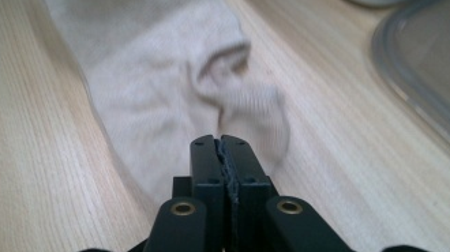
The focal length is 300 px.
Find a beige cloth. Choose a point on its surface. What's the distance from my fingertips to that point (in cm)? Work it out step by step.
Where the fingertips would meet: at (215, 156), depth ≈ 11.2 cm
Beige cloth: at (149, 26), depth ≈ 16.5 cm
Ahead = object depth - fingertip depth = 16.5 - 11.2 = 5.3 cm
Right of the fingertips ≈ -3.3 cm
Down from the fingertips ≈ -6.9 cm
Straight-line distance = √(ahead² + right² + down²) = √(5.3² + (-3.3)² + (-6.9)²) = 9.3 cm
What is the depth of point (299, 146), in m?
0.14
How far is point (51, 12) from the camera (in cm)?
18.2
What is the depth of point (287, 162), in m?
0.14
